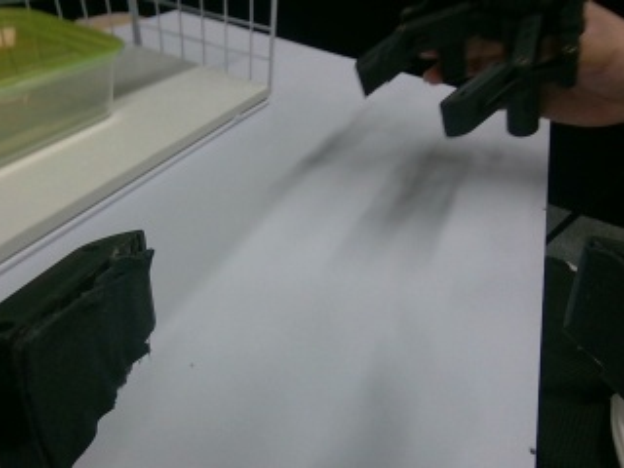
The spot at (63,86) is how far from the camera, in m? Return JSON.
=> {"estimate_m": 0.26}
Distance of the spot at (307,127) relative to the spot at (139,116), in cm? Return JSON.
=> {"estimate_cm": 13}
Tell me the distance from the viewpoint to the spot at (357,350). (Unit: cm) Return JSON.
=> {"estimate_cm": 20}
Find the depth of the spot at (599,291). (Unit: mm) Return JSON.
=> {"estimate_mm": 81}
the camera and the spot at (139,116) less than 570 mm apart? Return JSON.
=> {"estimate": true}
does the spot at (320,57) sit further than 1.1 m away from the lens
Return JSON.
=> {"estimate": false}
